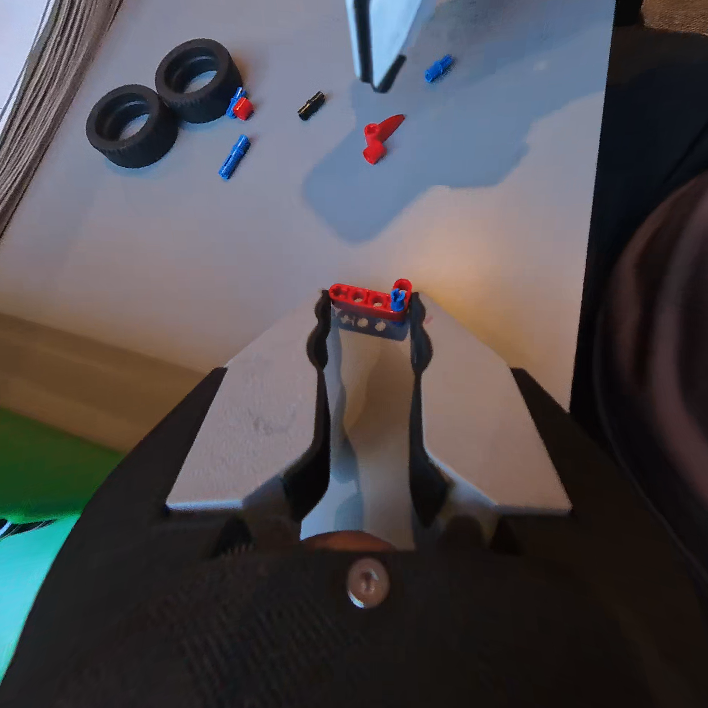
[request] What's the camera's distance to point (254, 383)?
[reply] roughly 91 millimetres
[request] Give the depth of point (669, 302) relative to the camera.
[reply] roughly 169 millimetres
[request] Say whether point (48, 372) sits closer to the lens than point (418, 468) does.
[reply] no
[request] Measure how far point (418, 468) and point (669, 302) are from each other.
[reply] roughly 177 millimetres
